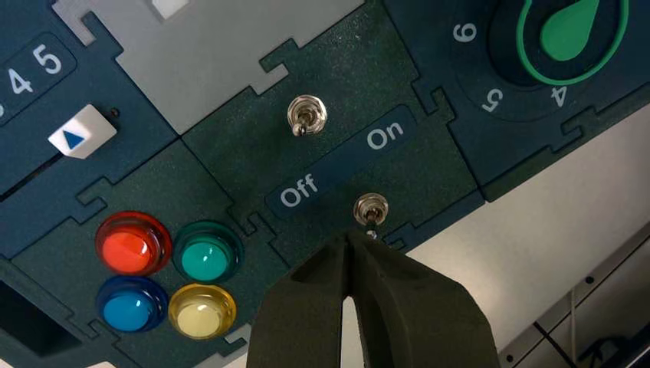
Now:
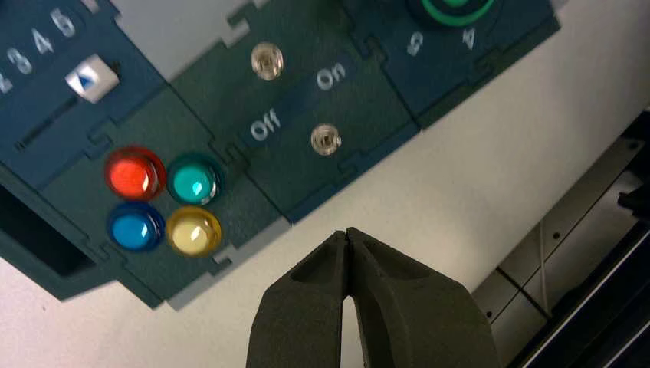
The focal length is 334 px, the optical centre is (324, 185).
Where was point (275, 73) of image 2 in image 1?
[315, 129]
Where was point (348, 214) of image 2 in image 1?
hidden
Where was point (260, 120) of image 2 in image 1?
[292, 186]
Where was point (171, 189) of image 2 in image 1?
[177, 263]
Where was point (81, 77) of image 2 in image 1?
[68, 133]
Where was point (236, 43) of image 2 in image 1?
[269, 90]
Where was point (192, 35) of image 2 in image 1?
[213, 79]
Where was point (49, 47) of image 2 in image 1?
[28, 88]
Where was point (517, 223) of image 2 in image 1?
[560, 279]
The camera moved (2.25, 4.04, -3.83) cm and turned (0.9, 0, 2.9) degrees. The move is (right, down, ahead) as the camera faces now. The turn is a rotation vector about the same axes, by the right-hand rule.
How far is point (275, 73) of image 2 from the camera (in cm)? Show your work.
In image 1: (315, 129)
Lens distortion: small
Without the rotation = (315, 129) rotated by (-0.9, 0, -2.9) degrees = (312, 135)
Disparity in y = 135 - 73 = 62 px
Pixels from centre = 135 - 185 = -50 px
Depth = (focal length * move down - pixels from centre * move ahead) / disparity = (334 * 4.04 - (-50) * (-3.83)) / 62 = (1349.36 - 191.5) / 62 = 1157.86 / 62 = 18.7 cm
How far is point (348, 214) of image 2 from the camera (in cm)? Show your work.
In image 1: hidden, so can't triangulate
Depth ~ 30.8 cm
